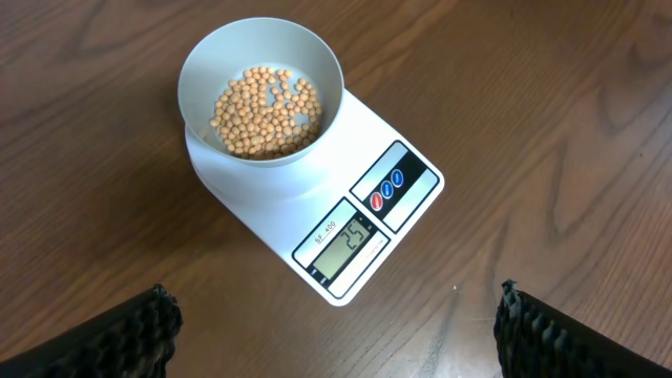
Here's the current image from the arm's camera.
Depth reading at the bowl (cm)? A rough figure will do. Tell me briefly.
The camera is 28 centimetres from the bowl.
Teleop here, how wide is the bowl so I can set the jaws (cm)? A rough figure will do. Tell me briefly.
About 12 centimetres across.
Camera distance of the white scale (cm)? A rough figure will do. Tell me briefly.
It's about 29 centimetres away.
